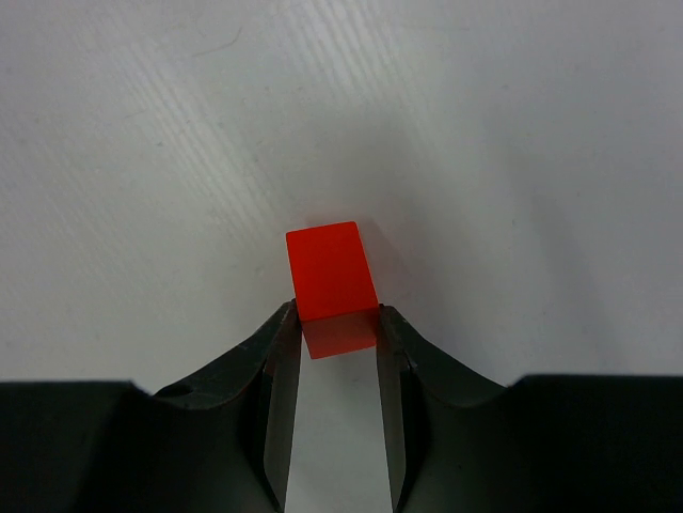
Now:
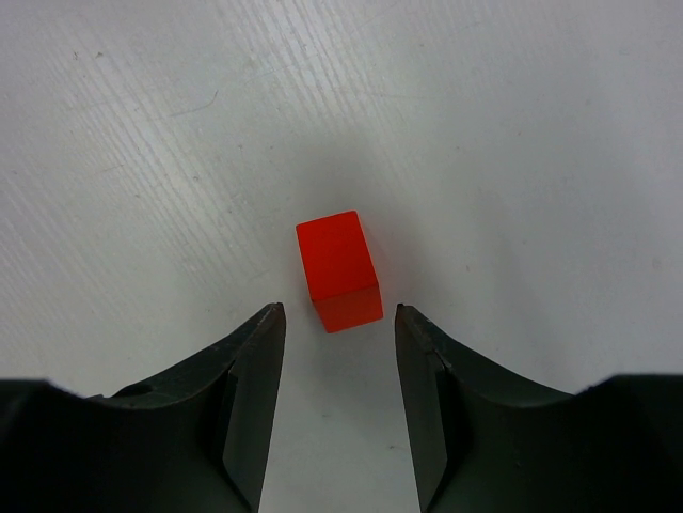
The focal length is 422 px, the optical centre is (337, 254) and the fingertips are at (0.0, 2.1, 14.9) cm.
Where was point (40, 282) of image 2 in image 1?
[65, 236]
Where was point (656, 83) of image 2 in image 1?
out of view
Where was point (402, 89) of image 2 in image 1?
[444, 17]
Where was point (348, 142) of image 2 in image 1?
[382, 84]
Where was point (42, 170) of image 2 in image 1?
[63, 117]
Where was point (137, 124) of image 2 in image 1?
[157, 65]
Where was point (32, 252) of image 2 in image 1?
[57, 205]
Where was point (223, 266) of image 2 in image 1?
[249, 219]
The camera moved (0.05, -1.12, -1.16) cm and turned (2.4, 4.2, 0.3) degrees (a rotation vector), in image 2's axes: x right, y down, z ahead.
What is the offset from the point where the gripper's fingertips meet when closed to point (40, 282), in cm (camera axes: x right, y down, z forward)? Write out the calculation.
In image 1: (65, 236)
Lens distortion: small
With the camera's turn undone = (65, 236) rotated by (-2.4, -4.2, -0.3) degrees = (19, 255)
Disparity in y = 255 - 282 = -27 px
Pixels from centre = 255 - 254 = 1 px
Depth = (focal length × move down - pixels from centre × move ahead) / disparity = (422 × (-1.12) - 1 × (-1.16)) / (-27) = (-472.64 - (-1.16)) / (-27) = -471.48 / (-27) = 17.5 cm
Right of the camera ≈ -12.5 cm
Down from the camera ≈ 1.2 cm
Offset = (right, down, depth) - fingertips = (-12.5, 1.2, 17.5) - (0.0, 2.1, 14.9) = (-12.5, -0.9, 2.6) cm
If I closed now, would that point be between the fingertips? no
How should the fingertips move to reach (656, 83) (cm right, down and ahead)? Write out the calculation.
In image 1: out of view, so can't triangulate
Depth ≈ 16.1 cm
Right of the camera ≈ 12.4 cm
Down from the camera ≈ -6.6 cm
Offset = (right, down, depth) - fingertips = (12.4, -6.6, 16.1) - (0.0, 2.1, 14.9) = (12.4, -8.7, 1.2) cm
If I closed now, would that point be between the fingertips? no
